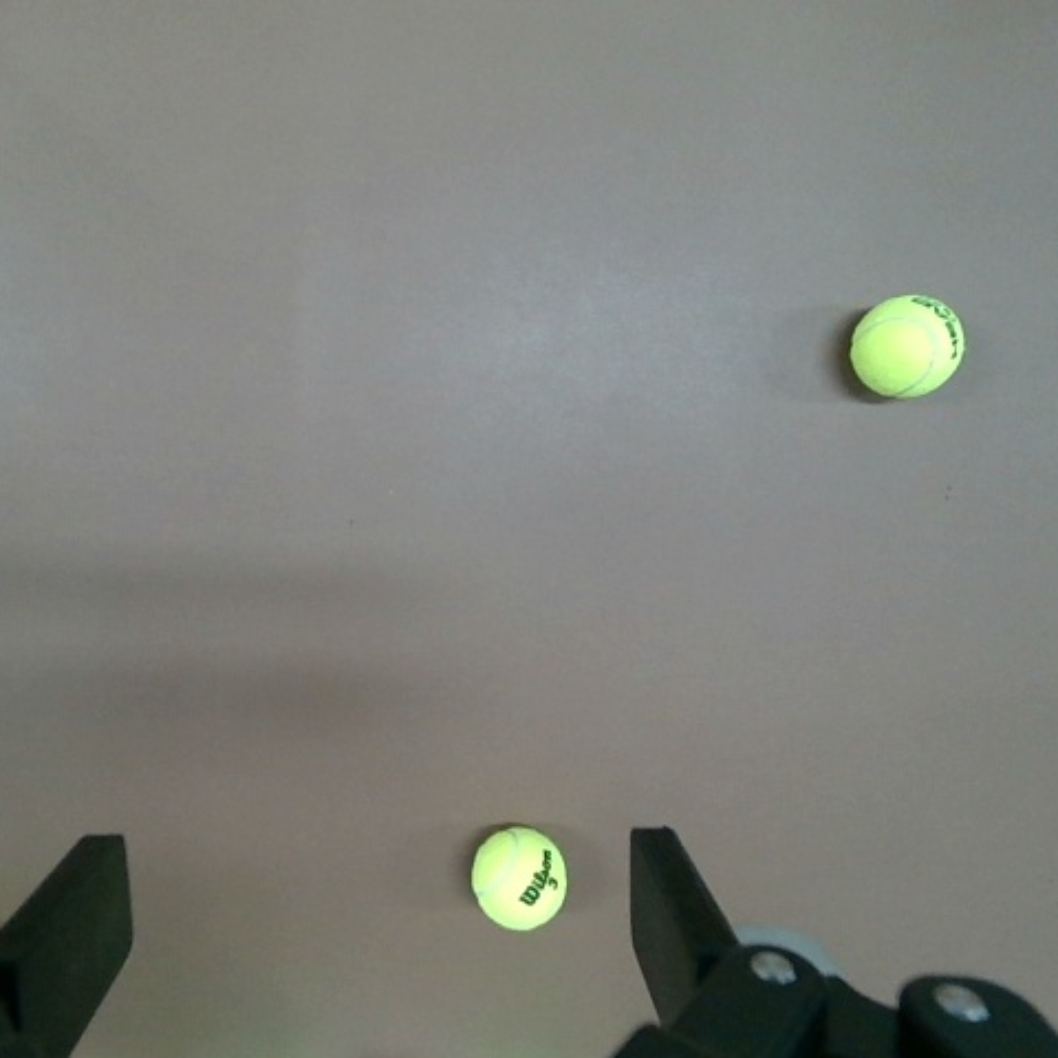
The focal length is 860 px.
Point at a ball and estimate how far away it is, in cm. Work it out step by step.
Pixel: (909, 340)
Endpoints: (908, 296), (908, 397)
Size in the image = 397 - 296 = 101 px
Actual size ≈ 6.5 cm
Distance = focal length * actual size / size in the image = 860 * 6.5 / 101 = 55.3 cm
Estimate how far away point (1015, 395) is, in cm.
60.5
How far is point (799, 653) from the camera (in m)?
0.630
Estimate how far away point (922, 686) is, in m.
0.633
